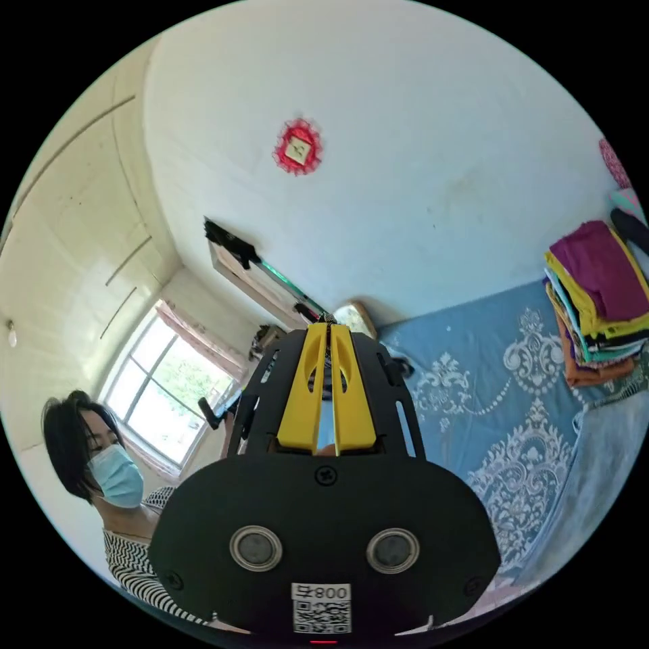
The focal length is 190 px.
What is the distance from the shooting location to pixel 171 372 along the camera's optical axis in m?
3.213

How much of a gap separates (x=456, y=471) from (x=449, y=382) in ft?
1.309

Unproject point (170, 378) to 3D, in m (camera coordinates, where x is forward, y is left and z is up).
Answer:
(3.195, 3.288, -1.050)

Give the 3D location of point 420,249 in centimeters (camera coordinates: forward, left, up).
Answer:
(84.4, -49.6, 40.8)

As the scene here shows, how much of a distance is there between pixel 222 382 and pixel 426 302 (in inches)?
158.53

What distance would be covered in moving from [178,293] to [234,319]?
128.5cm

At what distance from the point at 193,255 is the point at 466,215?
132.28 inches

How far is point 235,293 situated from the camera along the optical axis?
9.264 feet

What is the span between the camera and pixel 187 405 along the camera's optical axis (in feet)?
10.782

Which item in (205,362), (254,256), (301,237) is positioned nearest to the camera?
(301,237)

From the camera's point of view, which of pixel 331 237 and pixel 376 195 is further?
pixel 331 237

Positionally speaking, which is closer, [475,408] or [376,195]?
[475,408]

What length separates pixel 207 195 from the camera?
1.209 metres

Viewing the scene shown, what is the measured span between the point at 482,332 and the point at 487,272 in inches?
11.90

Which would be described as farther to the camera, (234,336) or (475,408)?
(234,336)

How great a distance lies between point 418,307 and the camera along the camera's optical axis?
3.908 ft

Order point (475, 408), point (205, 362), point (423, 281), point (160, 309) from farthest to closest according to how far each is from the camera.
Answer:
point (205, 362), point (160, 309), point (423, 281), point (475, 408)

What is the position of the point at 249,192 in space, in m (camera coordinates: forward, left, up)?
(1.039, 0.507, 0.936)

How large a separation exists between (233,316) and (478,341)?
3.755 metres

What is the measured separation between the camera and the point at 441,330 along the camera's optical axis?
3.195 ft

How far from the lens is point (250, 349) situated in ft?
11.618

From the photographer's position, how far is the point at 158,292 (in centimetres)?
288.6

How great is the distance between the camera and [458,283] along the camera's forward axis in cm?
86.6
